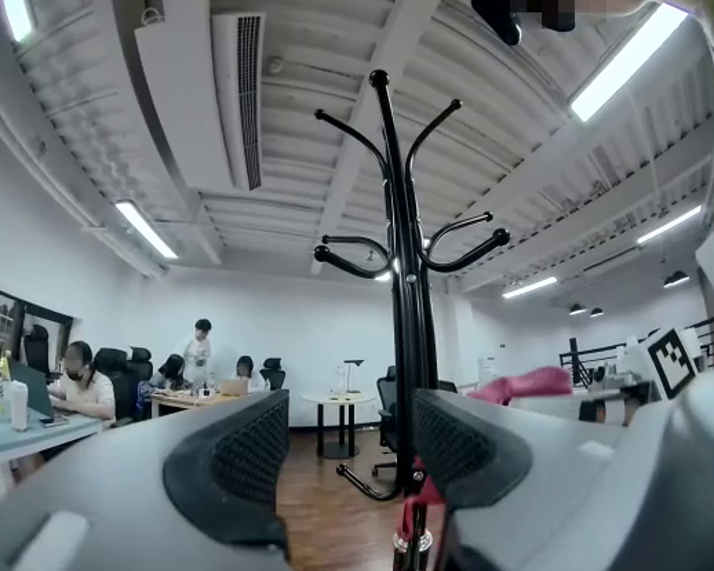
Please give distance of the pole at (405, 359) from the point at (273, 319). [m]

3.225

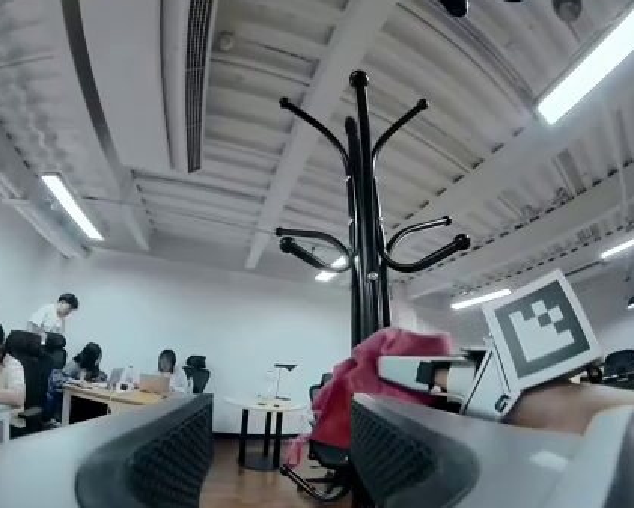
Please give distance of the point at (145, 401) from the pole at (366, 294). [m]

2.094

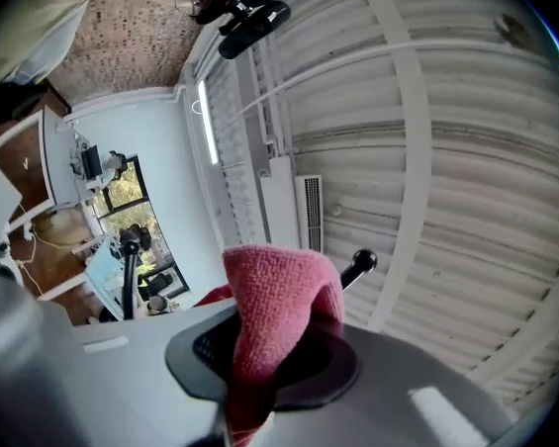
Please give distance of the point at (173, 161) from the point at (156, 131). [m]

0.749

